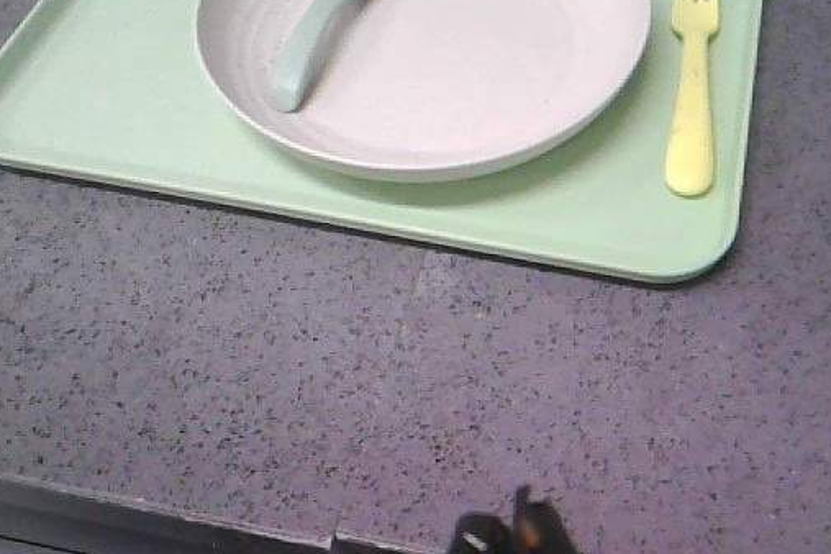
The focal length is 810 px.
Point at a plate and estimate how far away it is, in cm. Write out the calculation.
Location: (458, 77)
Endpoints: (212, 80), (625, 80)
Apparent span = 625 - 212 = 413 px
Actual span ≈ 19.3 cm
Depth = focal length × actual span / apparent span = 810 × 19.3 / 413 = 37.9 cm
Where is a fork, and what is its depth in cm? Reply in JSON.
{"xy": [694, 10], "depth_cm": 43.2}
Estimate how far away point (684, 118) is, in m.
0.39
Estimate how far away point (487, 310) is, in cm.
34.5
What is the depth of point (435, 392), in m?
0.33
